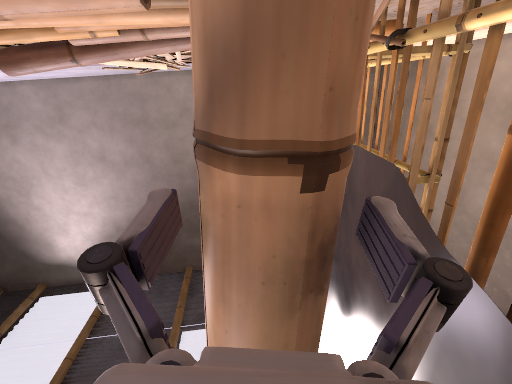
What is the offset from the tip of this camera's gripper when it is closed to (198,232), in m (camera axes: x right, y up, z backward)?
(-0.711, -0.486, -2.958)

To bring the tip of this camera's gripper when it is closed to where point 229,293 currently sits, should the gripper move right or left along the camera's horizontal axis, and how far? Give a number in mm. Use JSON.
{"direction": "left", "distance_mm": 20}

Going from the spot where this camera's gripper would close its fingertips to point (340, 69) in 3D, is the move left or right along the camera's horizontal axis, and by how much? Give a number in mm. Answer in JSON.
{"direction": "right", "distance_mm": 23}

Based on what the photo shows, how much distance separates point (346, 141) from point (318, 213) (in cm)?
3.2

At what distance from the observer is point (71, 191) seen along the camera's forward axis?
9.023 ft

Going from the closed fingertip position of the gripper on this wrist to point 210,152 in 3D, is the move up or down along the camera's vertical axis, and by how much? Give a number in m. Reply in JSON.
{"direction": "up", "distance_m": 0.027}

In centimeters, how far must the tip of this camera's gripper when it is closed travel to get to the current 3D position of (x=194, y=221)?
300.9

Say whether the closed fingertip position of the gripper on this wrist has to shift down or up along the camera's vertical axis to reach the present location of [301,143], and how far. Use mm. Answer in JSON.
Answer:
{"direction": "up", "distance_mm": 28}

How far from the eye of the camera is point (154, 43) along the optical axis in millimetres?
668

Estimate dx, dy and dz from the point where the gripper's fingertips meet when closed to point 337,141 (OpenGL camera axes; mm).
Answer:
(25, 30, 35)

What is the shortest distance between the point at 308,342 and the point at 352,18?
0.15 meters

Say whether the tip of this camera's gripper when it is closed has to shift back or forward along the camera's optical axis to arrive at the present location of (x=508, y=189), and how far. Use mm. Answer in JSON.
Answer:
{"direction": "forward", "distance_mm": 127}

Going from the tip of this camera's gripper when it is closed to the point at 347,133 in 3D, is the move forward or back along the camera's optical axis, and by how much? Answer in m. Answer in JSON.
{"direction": "back", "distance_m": 0.032}

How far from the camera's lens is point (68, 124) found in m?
2.49

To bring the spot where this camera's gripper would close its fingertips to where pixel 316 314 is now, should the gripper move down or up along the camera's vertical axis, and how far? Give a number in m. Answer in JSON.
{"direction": "down", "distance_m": 0.057}

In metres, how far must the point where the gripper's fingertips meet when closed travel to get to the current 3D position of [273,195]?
0.04

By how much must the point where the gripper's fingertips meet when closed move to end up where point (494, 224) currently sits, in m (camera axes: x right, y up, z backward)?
(0.257, -0.026, -0.144)

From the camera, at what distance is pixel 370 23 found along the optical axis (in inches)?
3.81

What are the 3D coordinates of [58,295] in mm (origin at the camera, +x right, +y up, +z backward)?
(-2391, -1253, -3061)
